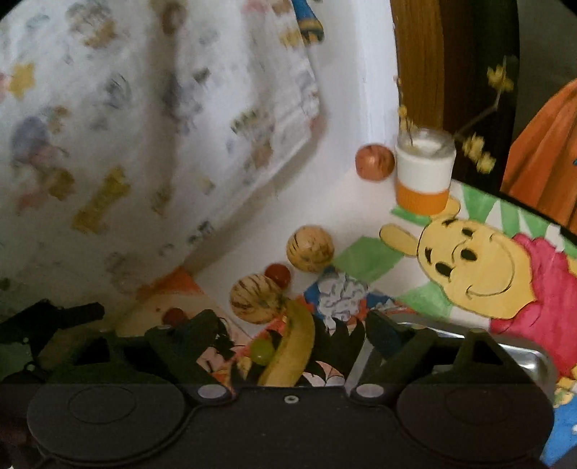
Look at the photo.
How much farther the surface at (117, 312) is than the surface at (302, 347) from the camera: 4.1 centimetres.
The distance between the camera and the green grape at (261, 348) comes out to 23.3 centimetres.
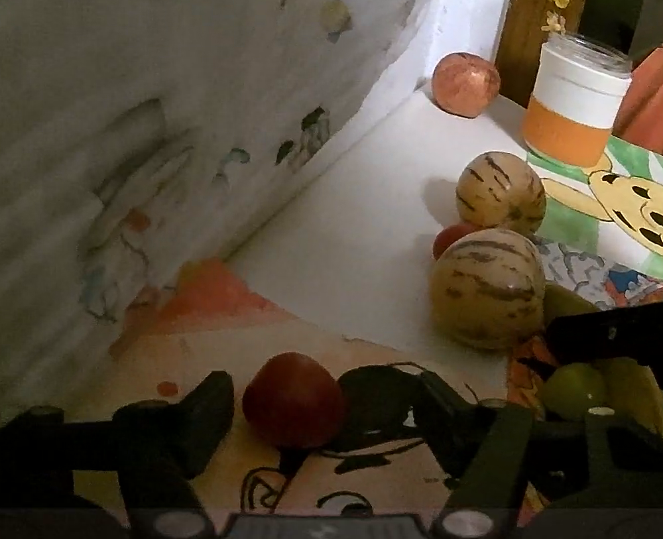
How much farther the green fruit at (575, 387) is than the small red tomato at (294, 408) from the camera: 2.4 centimetres.
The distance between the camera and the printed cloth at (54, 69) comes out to 7.0 centimetres.
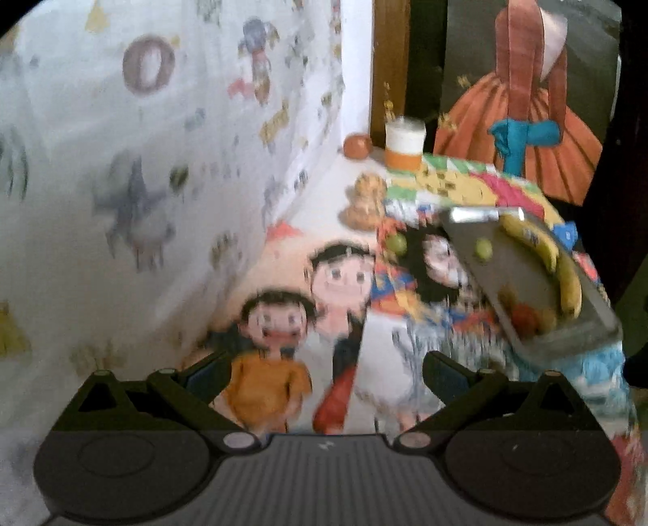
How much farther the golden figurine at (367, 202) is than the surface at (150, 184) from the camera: 24.1 centimetres.
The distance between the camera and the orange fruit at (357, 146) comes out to 59.4 centimetres.
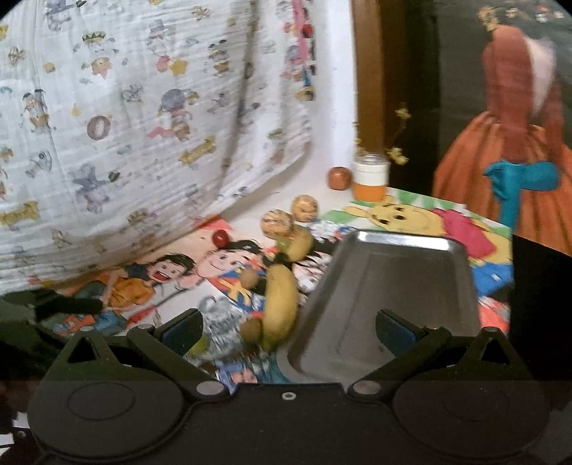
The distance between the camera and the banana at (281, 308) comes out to 26.4 centimetres.
